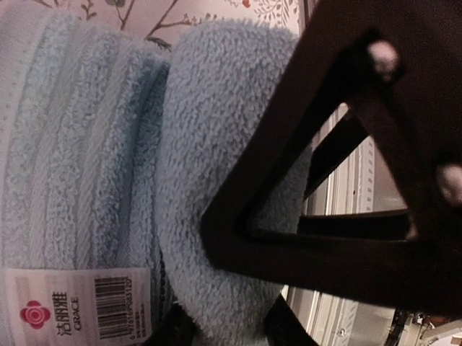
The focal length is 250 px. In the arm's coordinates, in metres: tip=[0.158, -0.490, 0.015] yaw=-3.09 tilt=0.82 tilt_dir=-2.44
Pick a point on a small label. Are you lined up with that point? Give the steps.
Small label: pixel (60, 308)
Where the gripper would land if lowered vertically: (229, 293)
Offset right in the picture ~ -0.066 m
Offset up in the picture ~ 0.001 m
Picture right, in the arm's axes = (cos(yaw), sin(yaw)) = (cos(-3.09), sin(-3.09)) = (-0.999, -0.052)
Picture up, in the arm's axes = (-sin(yaw), cos(yaw)) = (0.052, -0.999)
Move = offset right * picture right + offset up * picture up = -0.066 * (-0.999, -0.052) + 0.001 * (0.052, -0.999) = (0.066, 0.002) m
New position = tip + move = (0.158, -0.490) + (0.066, 0.002) = (0.224, -0.488) m
Distance to move = sqrt(0.066**2 + 0.002**2) = 0.066 m
Lined up (within 0.02 m)? 0.066 >= 0.02, so no
